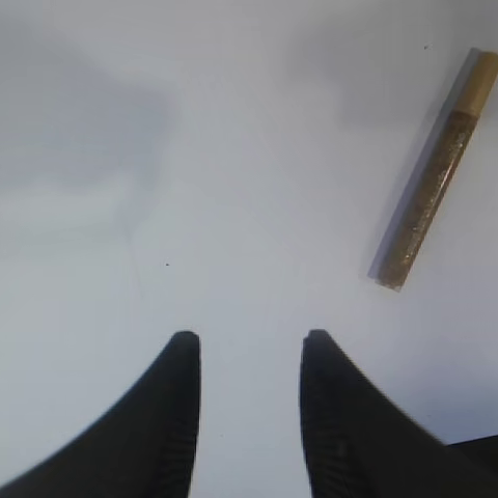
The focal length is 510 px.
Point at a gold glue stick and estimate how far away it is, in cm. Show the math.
Position in the image: (438, 171)
Edges: (386, 285), (493, 52)
Span in pixels = √((493 − 386)² + (285 − 52)²) = 256 px
Actual span ≈ 13.0 cm
Distance from the camera = focal length × actual span / span in pixels = 510 × 13.0 / 256 = 25.9 cm
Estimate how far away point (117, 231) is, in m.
0.26
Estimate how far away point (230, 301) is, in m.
0.28
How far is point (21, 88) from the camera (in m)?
0.25
